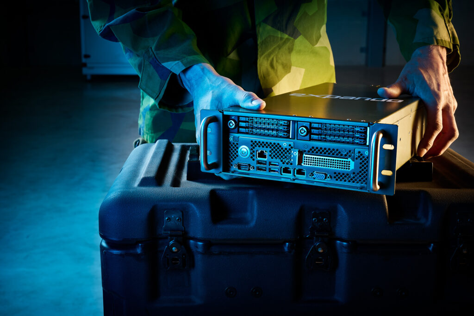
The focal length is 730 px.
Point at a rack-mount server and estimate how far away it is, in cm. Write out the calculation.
Location: (316, 138)
Edges: (202, 142), (422, 134)
Apparent size = √((422 - 202)² + (142 - 134)²) = 220 px
Real size ≈ 50.0 cm
Distance = focal length × real size / apparent size = 730 × 50.0 / 220 = 165.9 cm
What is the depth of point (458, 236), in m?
1.821
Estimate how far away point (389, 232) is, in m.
1.807
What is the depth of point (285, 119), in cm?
162.7
